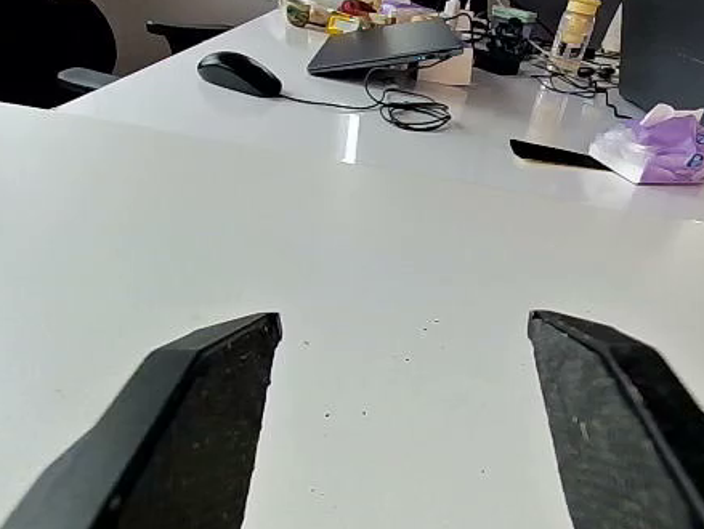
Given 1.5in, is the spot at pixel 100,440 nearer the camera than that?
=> no
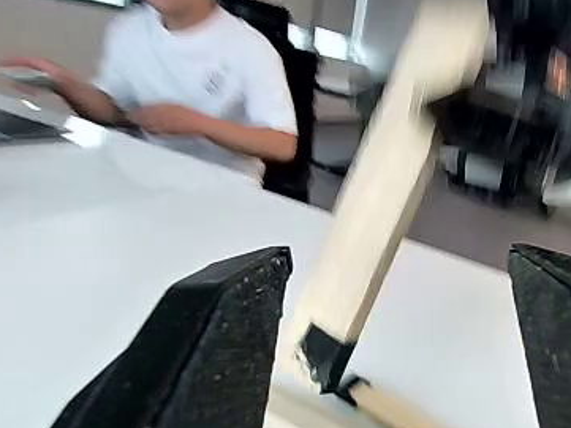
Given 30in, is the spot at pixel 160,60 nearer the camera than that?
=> no
